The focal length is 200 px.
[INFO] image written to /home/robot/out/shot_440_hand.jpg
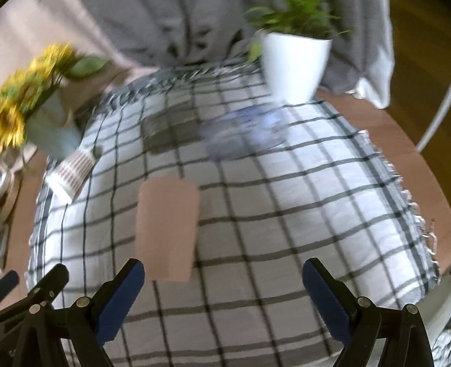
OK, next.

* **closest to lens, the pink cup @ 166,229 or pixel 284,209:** The pink cup @ 166,229
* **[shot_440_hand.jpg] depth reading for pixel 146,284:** 20.7 cm
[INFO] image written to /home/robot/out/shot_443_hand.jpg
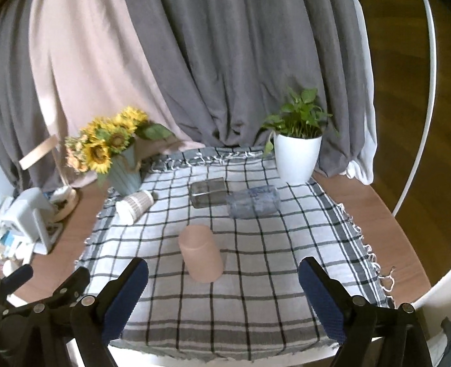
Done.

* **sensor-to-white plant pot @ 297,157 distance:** 50.6 cm
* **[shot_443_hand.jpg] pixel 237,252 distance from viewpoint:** 40.0 cm
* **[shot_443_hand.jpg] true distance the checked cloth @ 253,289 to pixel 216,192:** 29.7 cm
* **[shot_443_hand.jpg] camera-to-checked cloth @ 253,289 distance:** 32.5 cm
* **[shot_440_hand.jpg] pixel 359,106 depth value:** 38.1 cm
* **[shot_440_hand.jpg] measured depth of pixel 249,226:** 24.0 cm
